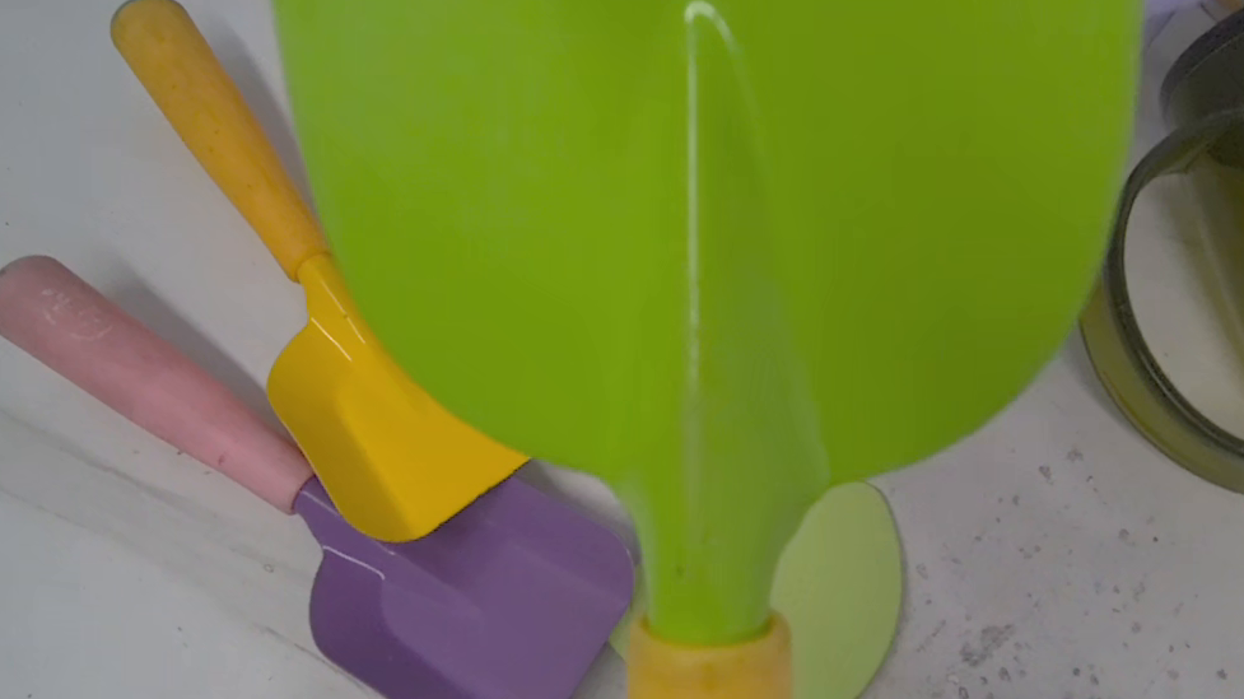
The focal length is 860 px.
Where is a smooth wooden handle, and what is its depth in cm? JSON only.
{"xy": [157, 40], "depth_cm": 28.3}
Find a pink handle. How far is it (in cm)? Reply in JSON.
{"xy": [47, 310], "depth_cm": 24.8}
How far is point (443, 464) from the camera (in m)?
0.264
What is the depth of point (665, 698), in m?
0.078
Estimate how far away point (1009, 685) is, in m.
0.270
